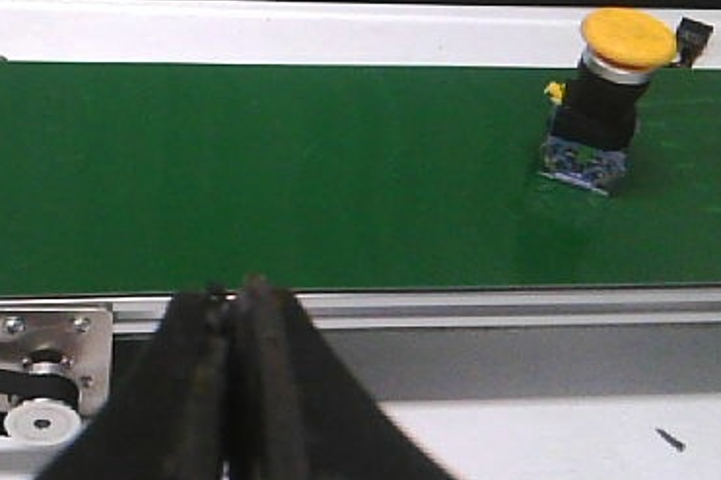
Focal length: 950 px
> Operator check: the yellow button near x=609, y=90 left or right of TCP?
right
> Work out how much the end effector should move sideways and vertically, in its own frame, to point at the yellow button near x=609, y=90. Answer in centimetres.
16.5 cm to the right, then 5.3 cm down
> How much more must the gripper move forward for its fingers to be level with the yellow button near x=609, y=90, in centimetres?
29.0 cm
